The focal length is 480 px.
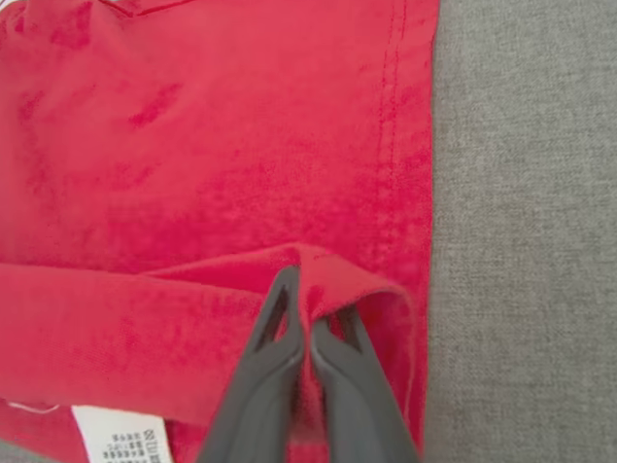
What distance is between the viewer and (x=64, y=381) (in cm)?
14.6

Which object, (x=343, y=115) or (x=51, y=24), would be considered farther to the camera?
(x=51, y=24)

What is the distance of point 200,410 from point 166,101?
0.138 meters

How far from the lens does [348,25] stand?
19.4 cm

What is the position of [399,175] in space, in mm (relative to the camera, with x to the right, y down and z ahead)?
(29, -17, 152)

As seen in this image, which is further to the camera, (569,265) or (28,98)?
(28,98)

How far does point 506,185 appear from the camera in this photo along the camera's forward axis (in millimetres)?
137

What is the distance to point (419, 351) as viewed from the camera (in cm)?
12.1

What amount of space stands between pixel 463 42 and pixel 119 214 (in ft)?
0.463

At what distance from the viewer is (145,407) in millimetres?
133

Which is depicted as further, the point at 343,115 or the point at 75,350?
the point at 343,115

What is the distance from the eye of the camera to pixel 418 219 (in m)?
0.141

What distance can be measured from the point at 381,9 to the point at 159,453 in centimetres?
17.3

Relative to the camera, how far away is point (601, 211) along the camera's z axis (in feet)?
0.404

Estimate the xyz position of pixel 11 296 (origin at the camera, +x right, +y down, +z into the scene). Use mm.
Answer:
(-99, 22, 161)

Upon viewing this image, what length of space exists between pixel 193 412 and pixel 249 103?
119 millimetres

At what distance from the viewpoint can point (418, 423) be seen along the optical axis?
0.115 m
